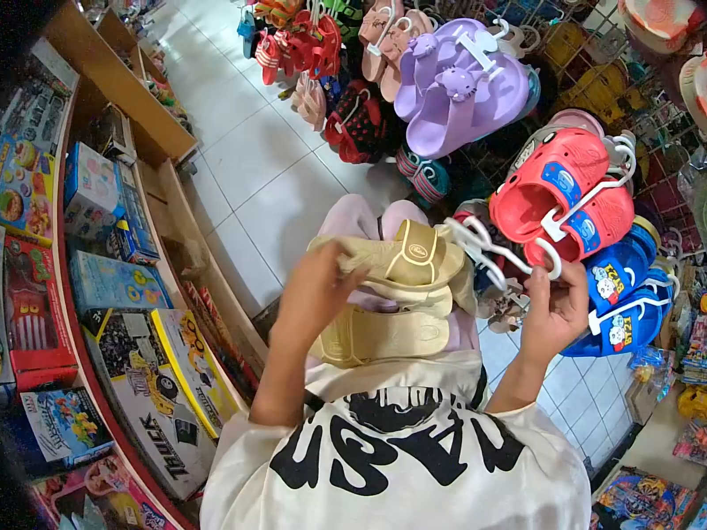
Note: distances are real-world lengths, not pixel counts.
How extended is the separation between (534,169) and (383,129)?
523mm

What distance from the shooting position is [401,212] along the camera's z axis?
0.49m

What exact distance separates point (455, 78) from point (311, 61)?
41.2 centimetres

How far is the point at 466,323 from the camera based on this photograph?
1.414 feet

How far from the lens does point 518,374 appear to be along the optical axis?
0.787ft

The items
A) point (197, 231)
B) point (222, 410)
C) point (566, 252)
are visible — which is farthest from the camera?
point (197, 231)

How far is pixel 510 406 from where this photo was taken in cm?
25.8

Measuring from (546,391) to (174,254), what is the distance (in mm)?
1545

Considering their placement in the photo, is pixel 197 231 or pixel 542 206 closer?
pixel 542 206

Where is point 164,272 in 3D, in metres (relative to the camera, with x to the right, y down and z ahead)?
(-0.423, 0.013, 0.497)

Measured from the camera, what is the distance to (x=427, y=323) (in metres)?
0.40

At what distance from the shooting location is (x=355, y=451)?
0.20m

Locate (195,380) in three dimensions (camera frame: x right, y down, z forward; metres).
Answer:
(-0.272, 0.190, 0.373)

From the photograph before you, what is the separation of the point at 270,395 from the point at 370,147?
0.71 m

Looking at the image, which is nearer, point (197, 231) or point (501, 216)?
point (501, 216)

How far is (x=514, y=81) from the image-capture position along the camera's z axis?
0.840 feet

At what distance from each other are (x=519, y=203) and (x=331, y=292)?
26.7 centimetres

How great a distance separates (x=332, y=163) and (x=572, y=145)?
0.96m

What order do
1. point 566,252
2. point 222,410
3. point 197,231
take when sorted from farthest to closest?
point 197,231
point 222,410
point 566,252

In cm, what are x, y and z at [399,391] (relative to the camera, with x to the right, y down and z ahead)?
(5.6, 15.9, 31.2)

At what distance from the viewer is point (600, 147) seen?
0.627ft

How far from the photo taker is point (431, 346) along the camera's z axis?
0.39 metres

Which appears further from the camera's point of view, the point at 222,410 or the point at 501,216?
the point at 222,410
